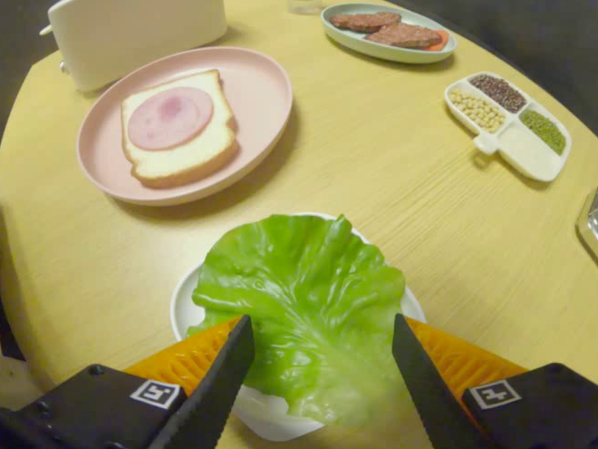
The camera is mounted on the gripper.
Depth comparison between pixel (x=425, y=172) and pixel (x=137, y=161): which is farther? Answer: pixel (x=425, y=172)
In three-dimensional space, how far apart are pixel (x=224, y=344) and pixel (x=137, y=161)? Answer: approx. 6.9 in
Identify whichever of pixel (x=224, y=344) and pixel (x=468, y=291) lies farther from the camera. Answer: pixel (x=468, y=291)
